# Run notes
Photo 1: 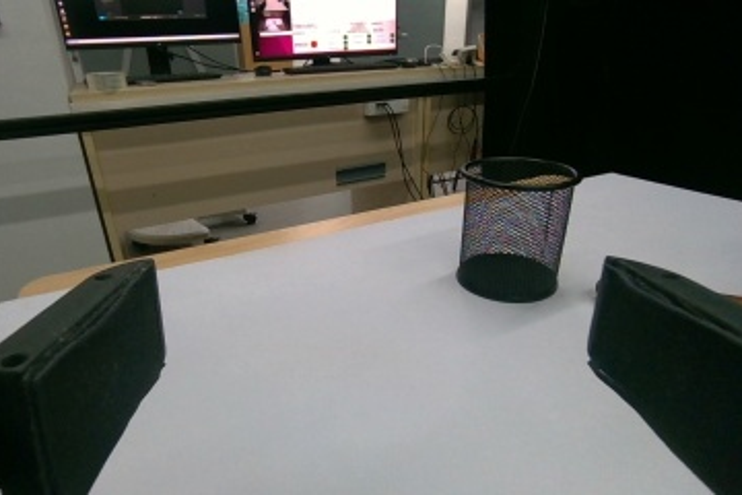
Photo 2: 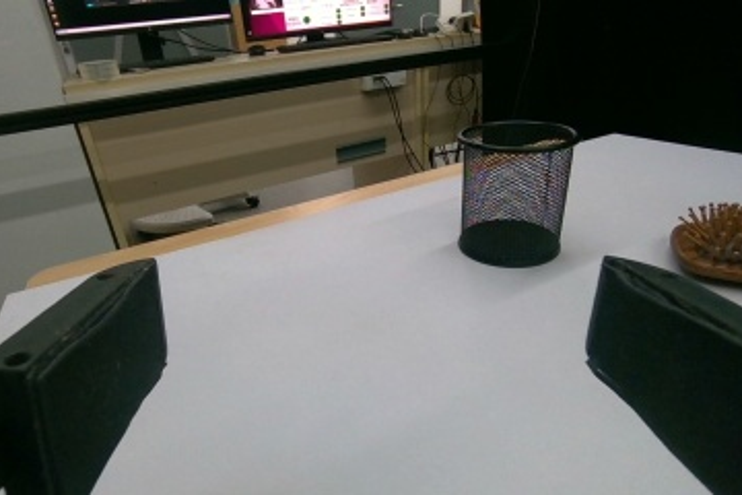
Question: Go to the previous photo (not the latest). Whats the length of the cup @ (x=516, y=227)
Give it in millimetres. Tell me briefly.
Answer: I'd put the cup @ (x=516, y=227) at 125 millimeters.

